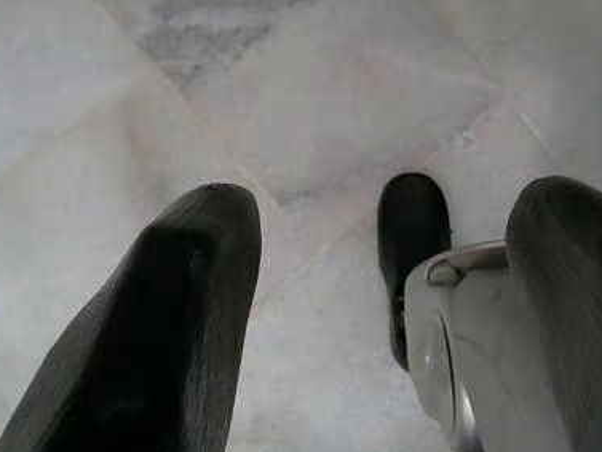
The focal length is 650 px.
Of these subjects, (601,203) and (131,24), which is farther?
(131,24)

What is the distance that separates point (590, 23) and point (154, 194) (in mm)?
480

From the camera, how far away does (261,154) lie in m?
0.67

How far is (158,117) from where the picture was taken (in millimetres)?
676

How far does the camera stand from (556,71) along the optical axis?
24.75 inches

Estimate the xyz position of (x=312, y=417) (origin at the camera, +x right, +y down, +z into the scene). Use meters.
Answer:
(0.013, 0.198, 0.694)

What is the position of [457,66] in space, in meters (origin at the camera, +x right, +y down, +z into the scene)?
(0.159, -0.162, 0.638)

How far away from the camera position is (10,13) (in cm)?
68.1

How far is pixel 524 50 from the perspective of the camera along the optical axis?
62.9 centimetres

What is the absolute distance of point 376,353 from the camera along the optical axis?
0.68 m

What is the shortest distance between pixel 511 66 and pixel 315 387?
1.268 feet

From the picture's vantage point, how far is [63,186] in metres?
0.69

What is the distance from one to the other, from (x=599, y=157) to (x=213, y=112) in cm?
39.7

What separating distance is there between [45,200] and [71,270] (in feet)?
0.26

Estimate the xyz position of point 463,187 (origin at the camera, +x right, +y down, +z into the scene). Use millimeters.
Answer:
(167, -39, 651)

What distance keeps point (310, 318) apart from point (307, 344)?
2.7 centimetres

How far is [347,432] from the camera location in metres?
0.69

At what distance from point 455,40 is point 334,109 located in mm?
142

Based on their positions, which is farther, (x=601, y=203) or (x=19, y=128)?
(x=19, y=128)

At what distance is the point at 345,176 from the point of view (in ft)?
2.17

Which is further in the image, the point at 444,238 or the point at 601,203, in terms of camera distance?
the point at 444,238
